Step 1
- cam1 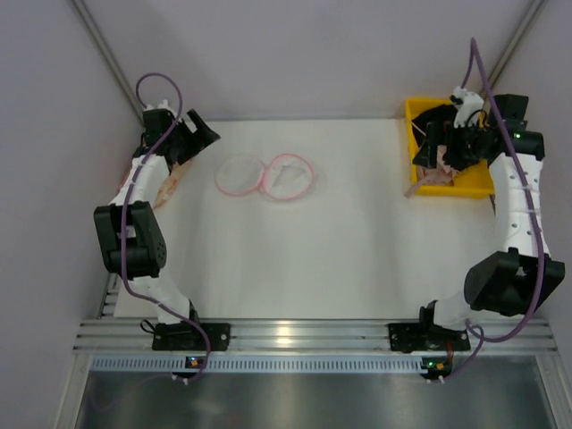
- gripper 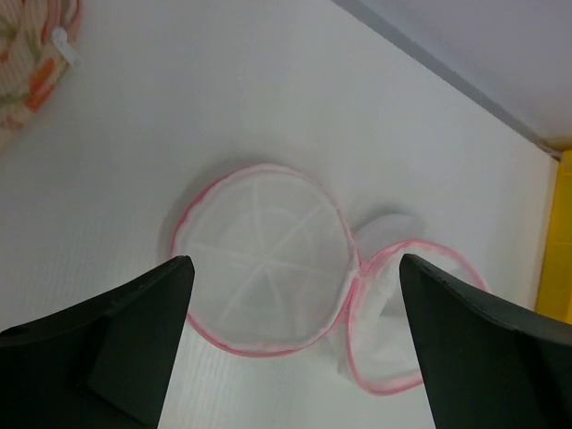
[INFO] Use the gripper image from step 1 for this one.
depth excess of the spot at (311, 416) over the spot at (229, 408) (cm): 4.7
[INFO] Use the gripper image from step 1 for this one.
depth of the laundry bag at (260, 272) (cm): 30.9
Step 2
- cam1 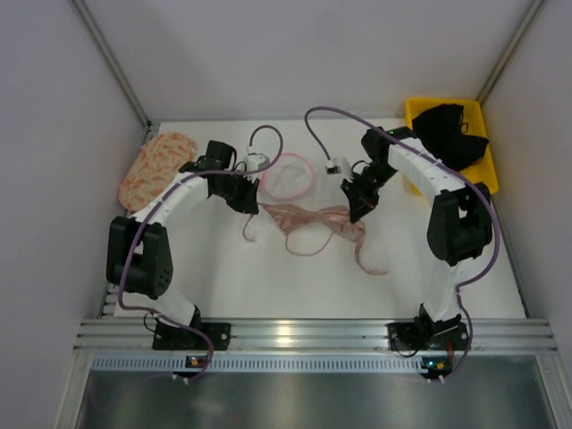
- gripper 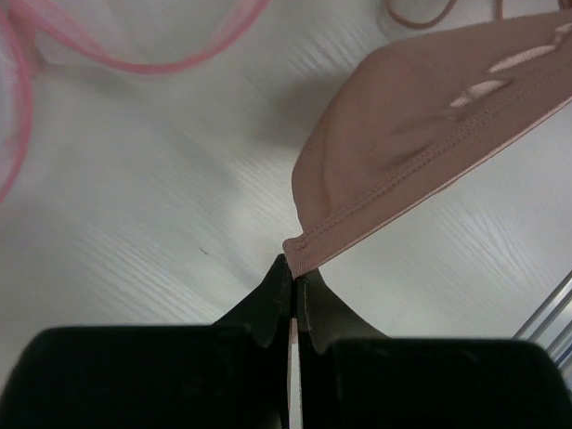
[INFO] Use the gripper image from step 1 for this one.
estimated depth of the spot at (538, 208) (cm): 59.5
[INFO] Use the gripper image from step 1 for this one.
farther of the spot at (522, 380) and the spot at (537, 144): spot at (537, 144)
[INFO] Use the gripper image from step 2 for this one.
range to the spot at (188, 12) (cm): 19.4
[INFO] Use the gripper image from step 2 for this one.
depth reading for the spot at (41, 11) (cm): 14.9
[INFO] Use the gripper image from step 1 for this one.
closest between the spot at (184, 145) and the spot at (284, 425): spot at (184, 145)
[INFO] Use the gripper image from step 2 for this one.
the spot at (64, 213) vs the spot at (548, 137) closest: spot at (64, 213)
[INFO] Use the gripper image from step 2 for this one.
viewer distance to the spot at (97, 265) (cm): 21.4
